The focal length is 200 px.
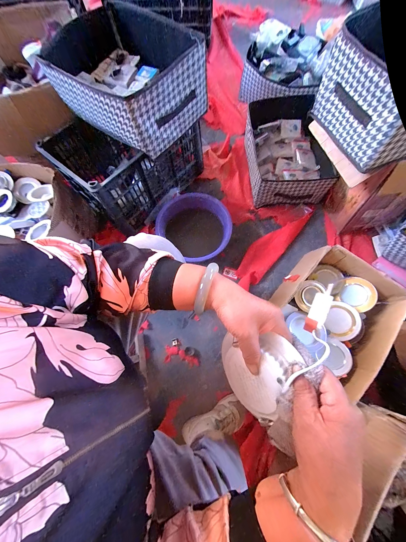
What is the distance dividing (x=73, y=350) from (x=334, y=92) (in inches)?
32.56

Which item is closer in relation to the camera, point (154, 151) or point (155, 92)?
point (155, 92)

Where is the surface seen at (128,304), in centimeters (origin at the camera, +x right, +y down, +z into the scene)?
(-10.4, 4.7, 28.7)

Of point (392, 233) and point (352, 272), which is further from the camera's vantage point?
point (392, 233)

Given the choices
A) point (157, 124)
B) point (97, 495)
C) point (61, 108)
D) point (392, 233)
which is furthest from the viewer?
point (392, 233)

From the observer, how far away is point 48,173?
2.316 feet

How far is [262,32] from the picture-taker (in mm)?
946

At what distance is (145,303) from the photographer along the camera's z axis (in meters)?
0.287

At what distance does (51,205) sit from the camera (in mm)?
724

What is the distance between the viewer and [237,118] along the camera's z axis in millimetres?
1118

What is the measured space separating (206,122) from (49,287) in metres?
1.149

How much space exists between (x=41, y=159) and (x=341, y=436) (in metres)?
1.202

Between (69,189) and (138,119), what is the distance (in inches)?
14.76

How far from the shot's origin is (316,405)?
202mm

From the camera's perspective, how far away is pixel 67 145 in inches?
33.48

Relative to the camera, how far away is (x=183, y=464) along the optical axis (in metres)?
0.338

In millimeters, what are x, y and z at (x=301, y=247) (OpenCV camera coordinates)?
(418, -101, 862)

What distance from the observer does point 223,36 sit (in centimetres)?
127.7

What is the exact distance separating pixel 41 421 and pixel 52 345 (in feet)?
0.203

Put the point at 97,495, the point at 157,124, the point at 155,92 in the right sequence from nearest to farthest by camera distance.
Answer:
the point at 97,495, the point at 155,92, the point at 157,124

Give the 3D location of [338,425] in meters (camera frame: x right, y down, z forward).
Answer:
(0.121, 0.139, 0.183)

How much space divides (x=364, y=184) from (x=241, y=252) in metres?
0.452
